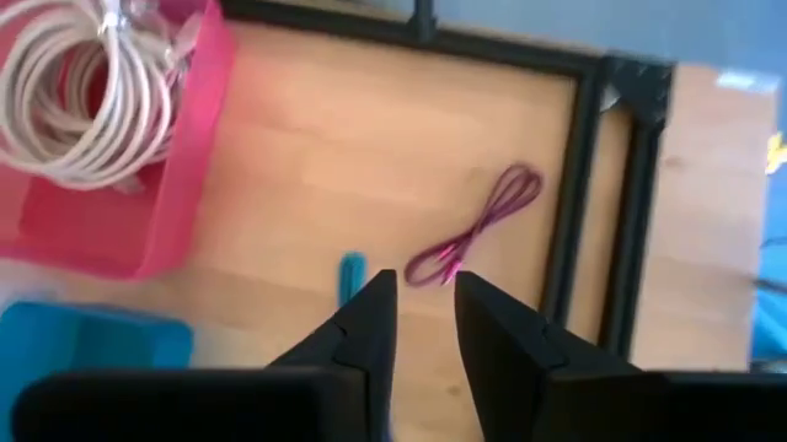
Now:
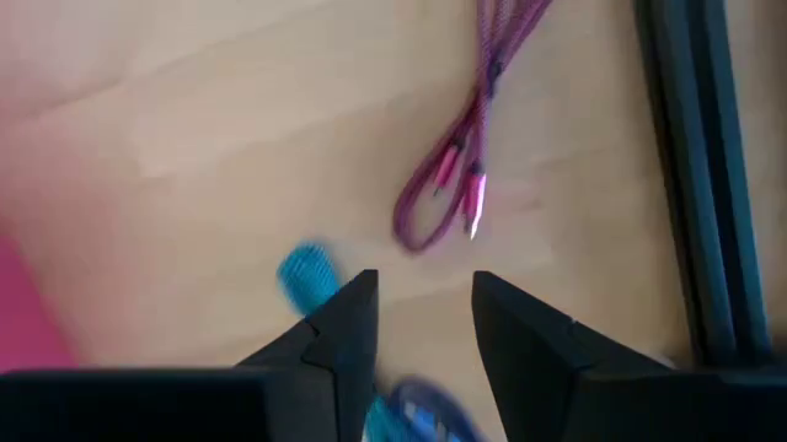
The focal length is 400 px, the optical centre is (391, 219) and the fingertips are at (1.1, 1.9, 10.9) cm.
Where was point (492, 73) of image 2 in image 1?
[484, 223]
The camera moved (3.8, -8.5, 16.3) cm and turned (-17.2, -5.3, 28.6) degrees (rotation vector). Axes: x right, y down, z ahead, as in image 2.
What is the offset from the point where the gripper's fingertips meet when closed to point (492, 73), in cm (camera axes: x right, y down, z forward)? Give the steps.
In image 1: (484, 223)
Lens distortion: small
With the camera's turn undone = (484, 223) rotated by (17.2, 5.3, -28.6) degrees = (488, 43)
Shift in y = 43 - 73 = -30 px
Pixels from centre = 43 - 219 = -176 px
Depth = (focal length * move down - pixels from centre * move ahead) / shift = (400 * (-8.5) - (-176) * 16.3) / (-30) = (-3400 - (-2868.8)) / (-30) = -531.2 / (-30) = 17.7 cm
Right of the camera = (x - centre x) * depth / focal length = (492 - 391) * 17.7 / 400 = 4.5 cm
Down from the camera = (y - centre y) * depth / focal length = (73 - 219) * 17.7 / 400 = -6.5 cm
Offset = (right, down, depth) - fingertips = (4.5, -6.5, 17.7) - (1.1, 1.9, 10.9) = (3.4, -8.4, 6.8) cm
Between the fingers? no
